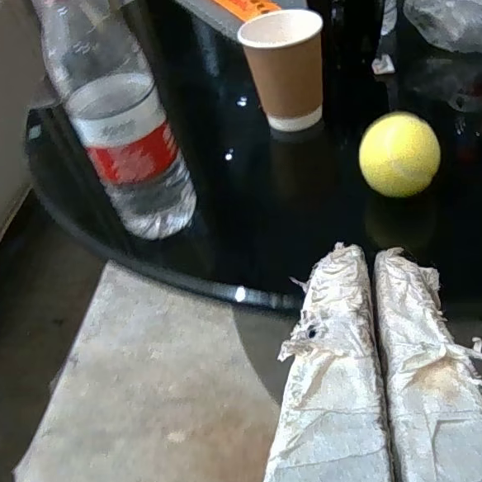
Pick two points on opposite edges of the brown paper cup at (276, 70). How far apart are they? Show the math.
Actual size ≈ 6.9 cm
Edges: (250, 70), (322, 70)
Size in pixels = 322 - 250 = 72 px
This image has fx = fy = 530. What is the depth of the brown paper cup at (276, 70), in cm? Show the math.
Distance = focal length × actual size / size in pixels = 530 × 6.9 / 72 = 50.8 cm
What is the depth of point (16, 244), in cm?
117.9
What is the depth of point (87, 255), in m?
1.12
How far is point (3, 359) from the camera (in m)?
0.96
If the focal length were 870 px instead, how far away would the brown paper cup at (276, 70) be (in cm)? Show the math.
Distance = focal length × actual size / size in pixels = 870 × 6.9 / 72 = 83.4 cm
